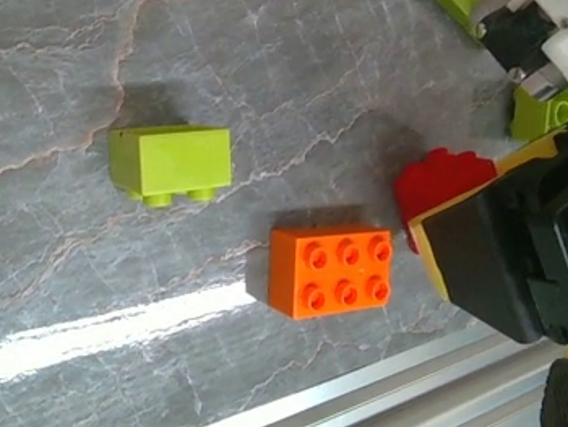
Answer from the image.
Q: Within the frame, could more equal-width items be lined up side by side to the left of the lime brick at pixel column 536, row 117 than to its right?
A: yes
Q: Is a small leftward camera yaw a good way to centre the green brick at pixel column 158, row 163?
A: yes
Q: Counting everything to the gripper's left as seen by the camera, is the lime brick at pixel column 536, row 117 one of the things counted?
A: no
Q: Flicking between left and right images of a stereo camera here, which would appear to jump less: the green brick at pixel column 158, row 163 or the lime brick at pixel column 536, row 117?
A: the lime brick
